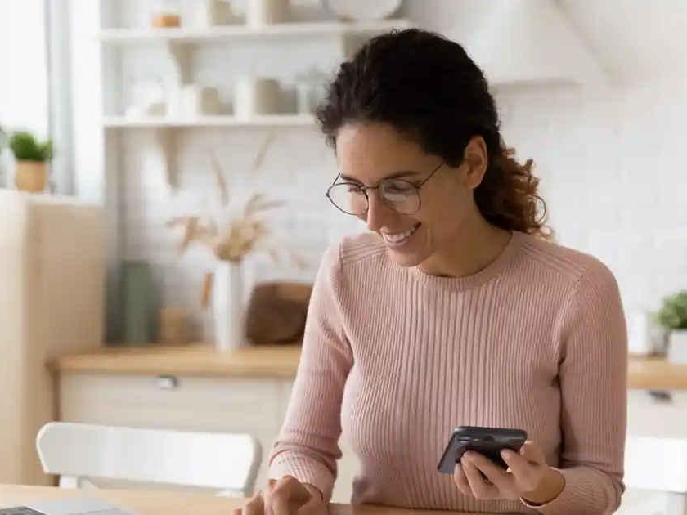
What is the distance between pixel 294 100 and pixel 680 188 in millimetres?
1333

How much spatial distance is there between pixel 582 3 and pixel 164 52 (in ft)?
4.88

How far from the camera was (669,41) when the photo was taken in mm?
3250

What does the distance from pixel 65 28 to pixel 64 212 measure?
809 mm

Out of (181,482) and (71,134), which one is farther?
(71,134)

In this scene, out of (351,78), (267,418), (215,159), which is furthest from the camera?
(215,159)

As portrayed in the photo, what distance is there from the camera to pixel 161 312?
365 centimetres

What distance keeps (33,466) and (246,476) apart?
58.7 inches

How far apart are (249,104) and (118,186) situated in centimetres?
68

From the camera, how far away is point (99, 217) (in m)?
3.57

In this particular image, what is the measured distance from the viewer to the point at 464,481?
4.59ft

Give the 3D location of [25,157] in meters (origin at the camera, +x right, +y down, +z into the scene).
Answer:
(-1.07, -0.34, 3.46)

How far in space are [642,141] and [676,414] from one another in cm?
97

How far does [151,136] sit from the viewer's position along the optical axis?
3705mm

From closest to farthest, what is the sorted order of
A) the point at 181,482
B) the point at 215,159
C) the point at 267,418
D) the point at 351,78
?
the point at 351,78
the point at 181,482
the point at 267,418
the point at 215,159

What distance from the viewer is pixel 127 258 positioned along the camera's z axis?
3.77m

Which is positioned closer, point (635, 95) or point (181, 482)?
point (181, 482)

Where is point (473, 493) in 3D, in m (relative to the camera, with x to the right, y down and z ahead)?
(0.18, 0.33, 1.39)

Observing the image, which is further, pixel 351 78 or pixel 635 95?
pixel 635 95

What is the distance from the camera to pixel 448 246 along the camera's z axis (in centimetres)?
166

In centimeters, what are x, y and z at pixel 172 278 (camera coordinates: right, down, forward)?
(-62, 8, 373)

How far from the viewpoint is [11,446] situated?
3125 millimetres

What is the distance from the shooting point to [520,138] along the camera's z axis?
3411mm
